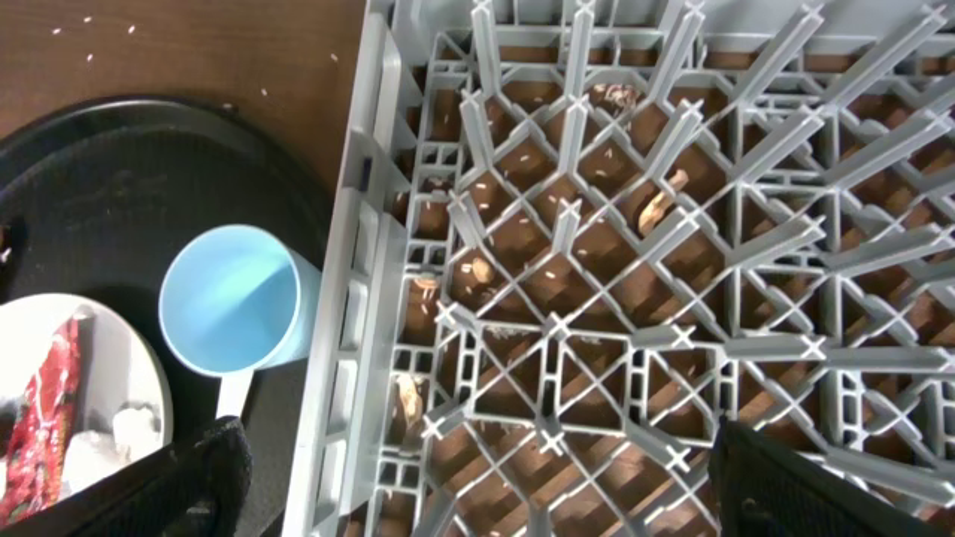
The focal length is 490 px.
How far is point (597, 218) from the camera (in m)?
0.299
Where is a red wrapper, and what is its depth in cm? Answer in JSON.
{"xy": [45, 422], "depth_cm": 31.5}
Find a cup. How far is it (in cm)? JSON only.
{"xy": [240, 284], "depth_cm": 29.5}
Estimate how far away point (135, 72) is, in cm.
38.2
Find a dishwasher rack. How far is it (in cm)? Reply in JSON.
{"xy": [800, 169], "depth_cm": 29.9}
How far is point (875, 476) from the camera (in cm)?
22.8
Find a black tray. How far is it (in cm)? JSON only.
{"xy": [135, 170], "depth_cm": 36.1}
